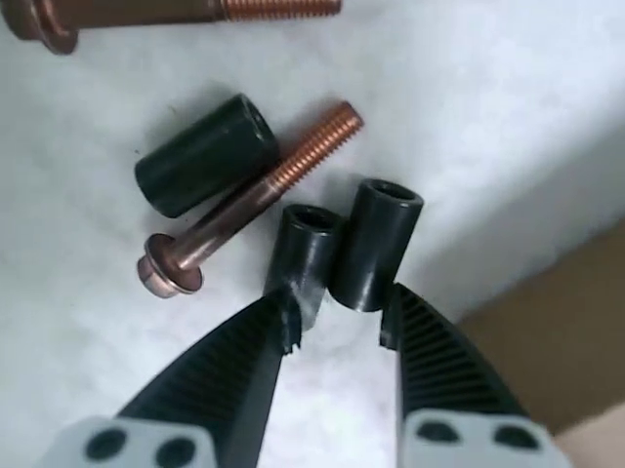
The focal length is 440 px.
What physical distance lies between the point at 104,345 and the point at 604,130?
15.8 cm

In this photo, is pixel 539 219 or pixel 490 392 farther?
pixel 539 219

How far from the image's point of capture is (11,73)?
11.2 cm

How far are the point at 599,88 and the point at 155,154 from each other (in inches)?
4.30

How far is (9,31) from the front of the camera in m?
0.109

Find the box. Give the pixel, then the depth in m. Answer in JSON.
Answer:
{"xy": [547, 332], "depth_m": 0.111}

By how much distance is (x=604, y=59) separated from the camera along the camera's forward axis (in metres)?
0.107

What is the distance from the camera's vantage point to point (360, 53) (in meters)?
0.108

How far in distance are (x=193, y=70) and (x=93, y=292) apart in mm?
74

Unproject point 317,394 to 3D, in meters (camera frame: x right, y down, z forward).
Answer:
(-0.001, 0.054, 0.148)

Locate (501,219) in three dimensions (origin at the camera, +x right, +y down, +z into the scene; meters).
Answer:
(0.050, -0.004, 0.123)

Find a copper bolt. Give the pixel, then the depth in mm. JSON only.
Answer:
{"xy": [249, 200], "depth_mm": 112}

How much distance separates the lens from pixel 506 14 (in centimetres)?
10.4

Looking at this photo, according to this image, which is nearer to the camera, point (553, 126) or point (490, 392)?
point (490, 392)

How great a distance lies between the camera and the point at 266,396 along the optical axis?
0.107m

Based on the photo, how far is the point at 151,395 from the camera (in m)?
0.088

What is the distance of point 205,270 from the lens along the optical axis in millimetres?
131

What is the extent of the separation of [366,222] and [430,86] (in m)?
0.038
